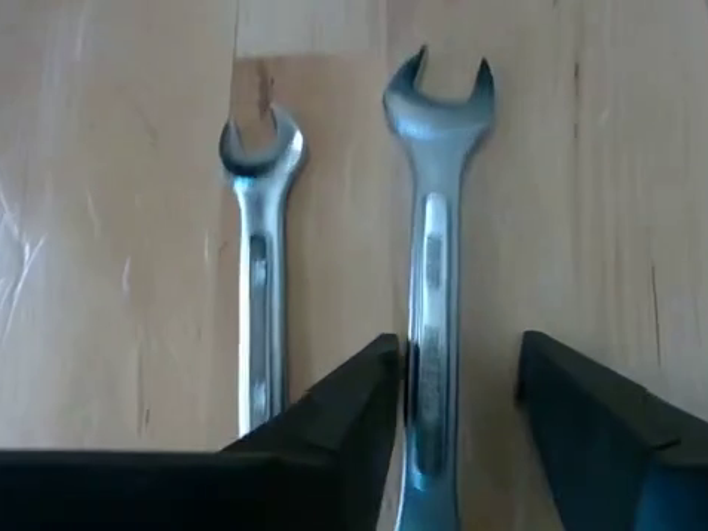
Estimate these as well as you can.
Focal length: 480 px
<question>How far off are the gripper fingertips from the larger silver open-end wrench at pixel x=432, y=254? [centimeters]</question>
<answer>2.5 centimeters.</answer>
